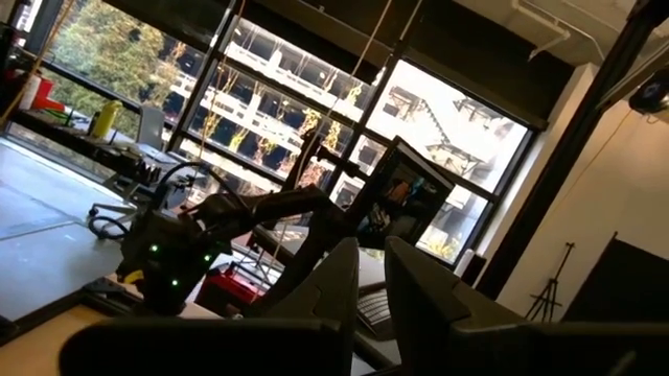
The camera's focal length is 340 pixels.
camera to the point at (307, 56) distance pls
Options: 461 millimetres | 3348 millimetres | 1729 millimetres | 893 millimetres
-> 3348 millimetres
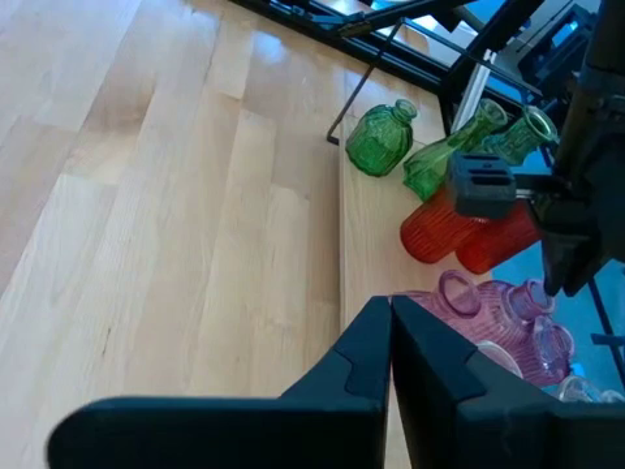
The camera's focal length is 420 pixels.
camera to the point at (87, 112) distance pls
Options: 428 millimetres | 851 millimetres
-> 428 millimetres
